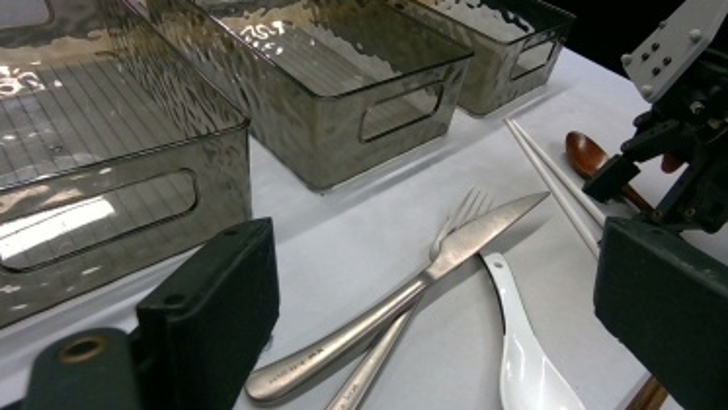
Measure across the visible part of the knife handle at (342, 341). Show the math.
Actual size ≈ 10.0 cm
Endpoints: (251, 395), (419, 296)
Size in the image = √((419 - 251)² + (395 - 296)²) = 195 px
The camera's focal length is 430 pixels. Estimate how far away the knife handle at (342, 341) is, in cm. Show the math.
Distance = focal length · actual size / size in the image = 430 · 10.0 / 195 = 22.1 cm
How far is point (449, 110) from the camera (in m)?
0.351
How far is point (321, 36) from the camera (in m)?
0.460
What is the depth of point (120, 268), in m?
0.217
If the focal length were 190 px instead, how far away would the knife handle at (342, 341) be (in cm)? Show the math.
Distance = focal length · actual size / size in the image = 190 · 10.0 / 195 = 9.7 cm
